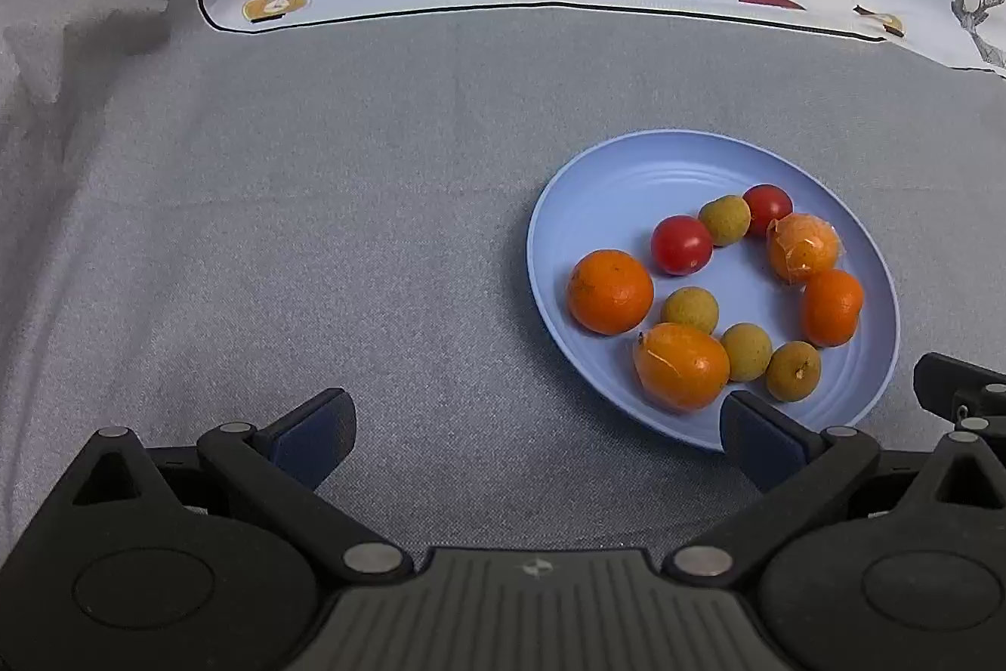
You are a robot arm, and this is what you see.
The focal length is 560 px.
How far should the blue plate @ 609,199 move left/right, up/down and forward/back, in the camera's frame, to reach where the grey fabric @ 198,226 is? Left: 23.5 cm, down: 1.5 cm, back: 3.1 cm.
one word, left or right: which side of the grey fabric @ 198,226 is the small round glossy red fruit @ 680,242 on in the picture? Right.
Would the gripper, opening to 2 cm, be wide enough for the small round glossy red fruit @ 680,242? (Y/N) N.
